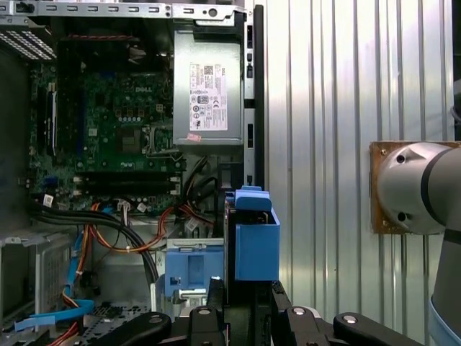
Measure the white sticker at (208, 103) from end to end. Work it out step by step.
Real span ≈ 7.6 cm
Edge pixels: (208, 64), (208, 130)
Span in the image = 130 - 64 = 66 px
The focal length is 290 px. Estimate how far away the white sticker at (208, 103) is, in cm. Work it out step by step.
Distance from the camera = focal length * real span / span in the image = 290 * 7.6 / 66 = 33.4 cm
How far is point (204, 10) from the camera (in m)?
0.311
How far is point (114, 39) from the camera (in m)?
0.316
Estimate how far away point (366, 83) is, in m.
0.493
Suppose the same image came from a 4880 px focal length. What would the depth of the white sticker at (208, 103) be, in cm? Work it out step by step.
Distance from the camera = focal length * real span / span in the image = 4880 * 7.6 / 66 = 561.9 cm
